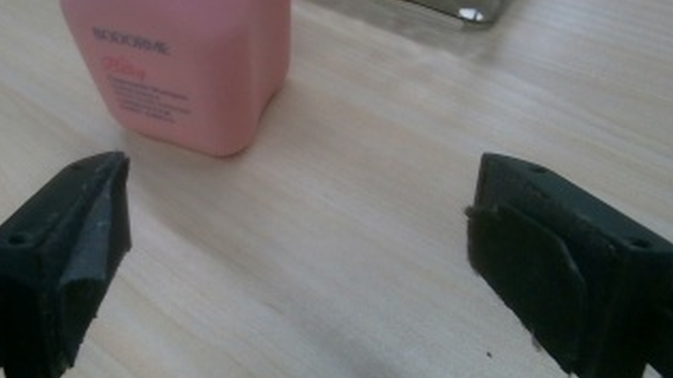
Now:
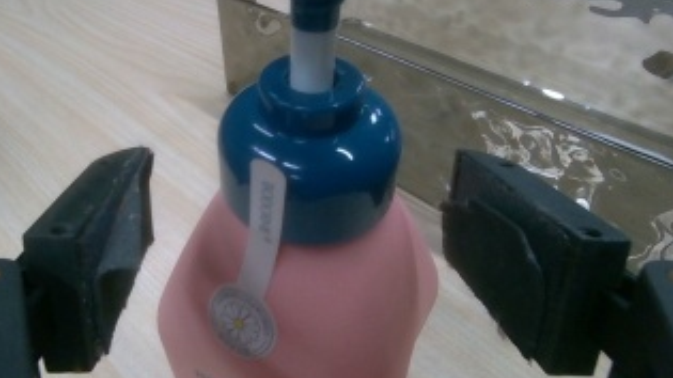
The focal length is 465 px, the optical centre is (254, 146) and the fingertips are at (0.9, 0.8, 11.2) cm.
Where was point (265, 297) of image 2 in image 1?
out of view
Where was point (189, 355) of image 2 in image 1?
[84, 13]
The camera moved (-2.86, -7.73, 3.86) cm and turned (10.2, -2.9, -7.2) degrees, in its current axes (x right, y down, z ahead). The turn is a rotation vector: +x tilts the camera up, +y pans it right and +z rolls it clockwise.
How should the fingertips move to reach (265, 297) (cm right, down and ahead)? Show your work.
In image 1: out of view, so can't triangulate
Depth ≈ 9.8 cm
Right of the camera = (x − centre x) × depth / focal length = (265 − 254) × 9.8 / 465 = 0.2 cm
Down from the camera = (y − centre y) × depth / focal length = (297 − 146) × 9.8 / 465 = 3.2 cm
From the fingertips = (right, down, depth) − fingertips = (0.2, 3.2, 9.8) − (0.9, 0.8, 11.2) = (-0.7, 2.4, -1.4) cm
If I closed now, would that point be between the fingertips? no
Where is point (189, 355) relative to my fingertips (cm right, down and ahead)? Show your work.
In image 1: (84, 13)
Lens distortion: small
With the camera's turn undone = (84, 13) rotated by (-10.2, 2.9, 7.2) degrees = (128, 83)
Shift in y = 83 − 355 = -272 px
Pixels from centre = 83 − 146 = -63 px
Depth = (focal length × move down − pixels from centre × move ahead) / shift = (465 × (-7.73) − (-63) × 3.86) / (-272) = (-3594.45 − (-243.18)) / (-272) = -3351.27 / (-272) = 12.3 cm
Right of the camera = (x − centre x) × depth / focal length = (189 − 254) × 12.3 / 465 = -1.7 cm
Down from the camera = (y − centre y) × depth / focal length = (355 − 146) × 12.3 / 465 = 5.5 cm
From the fingertips = (right, down, depth) − fingertips = (-1.7, 5.5, 12.3) − (0.9, 0.8, 11.2) = (-2.6, 4.7, 1.1) cm
If I closed now, would that point be between the fingertips? no
